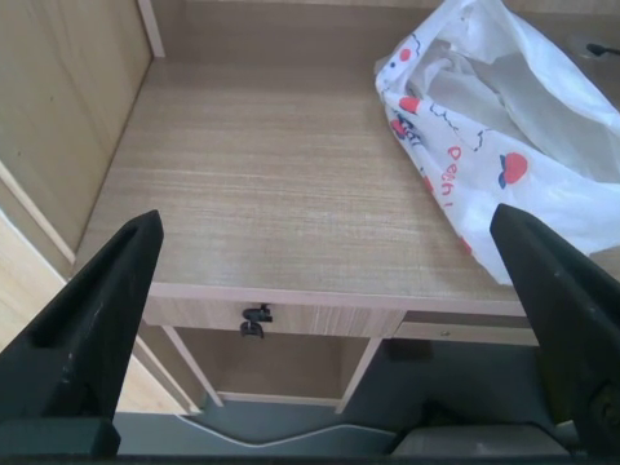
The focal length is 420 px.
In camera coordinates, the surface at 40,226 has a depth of 32.5 centimetres.
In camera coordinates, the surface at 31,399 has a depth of 6.7 centimetres.
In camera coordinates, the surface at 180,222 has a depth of 38.9 centimetres.
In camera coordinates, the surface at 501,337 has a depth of 47.9 centimetres.
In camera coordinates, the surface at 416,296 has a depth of 36.4 centimetres.
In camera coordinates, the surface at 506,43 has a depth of 48.2 centimetres.
